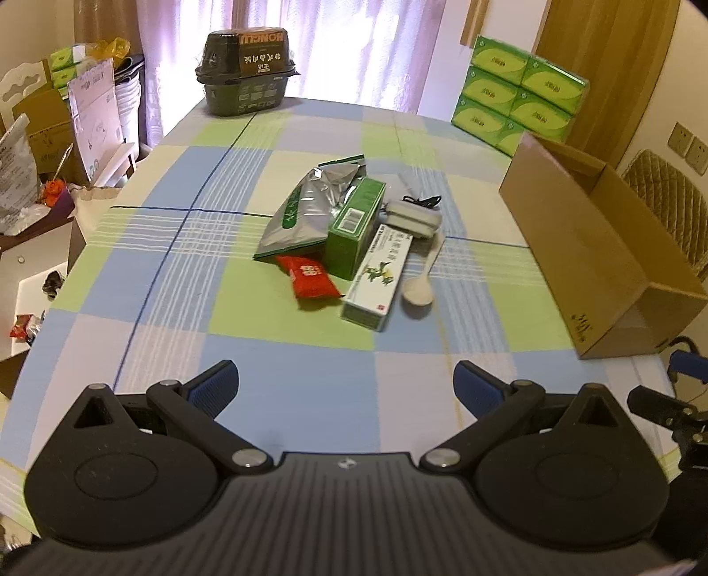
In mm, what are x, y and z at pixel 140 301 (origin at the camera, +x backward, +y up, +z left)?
(-276, -17, 201)

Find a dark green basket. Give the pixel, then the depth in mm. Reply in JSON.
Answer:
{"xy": [246, 75], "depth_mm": 498}

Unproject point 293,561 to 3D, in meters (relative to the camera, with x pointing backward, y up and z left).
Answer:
(-0.035, -0.041, 0.008)

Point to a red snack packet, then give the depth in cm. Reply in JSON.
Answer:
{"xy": [309, 281], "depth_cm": 30.1}

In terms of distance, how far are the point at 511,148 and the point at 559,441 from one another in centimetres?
74.7

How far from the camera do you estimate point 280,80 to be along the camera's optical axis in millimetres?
565

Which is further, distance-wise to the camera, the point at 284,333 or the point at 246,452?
the point at 284,333

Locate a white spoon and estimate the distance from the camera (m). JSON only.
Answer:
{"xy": [419, 283], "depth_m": 0.336}

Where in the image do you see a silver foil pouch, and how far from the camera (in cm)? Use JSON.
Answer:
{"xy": [305, 212], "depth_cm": 33.5}

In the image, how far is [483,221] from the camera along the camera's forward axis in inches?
17.93

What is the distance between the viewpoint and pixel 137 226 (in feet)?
1.12

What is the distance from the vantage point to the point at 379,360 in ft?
0.92

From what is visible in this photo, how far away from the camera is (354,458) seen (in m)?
0.06

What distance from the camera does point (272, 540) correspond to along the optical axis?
0.04 m

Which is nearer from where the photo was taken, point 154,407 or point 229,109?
point 154,407

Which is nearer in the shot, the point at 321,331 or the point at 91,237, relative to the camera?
the point at 321,331

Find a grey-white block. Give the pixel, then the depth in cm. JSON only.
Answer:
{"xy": [413, 216], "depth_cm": 35.2}

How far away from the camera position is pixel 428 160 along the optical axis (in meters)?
0.55

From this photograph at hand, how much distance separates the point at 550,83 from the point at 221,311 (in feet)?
2.37

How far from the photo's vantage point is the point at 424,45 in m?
1.20

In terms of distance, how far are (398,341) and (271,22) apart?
152.0 cm

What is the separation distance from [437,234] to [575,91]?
48.0cm

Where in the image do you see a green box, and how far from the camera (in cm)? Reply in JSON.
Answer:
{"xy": [356, 226], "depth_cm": 30.9}
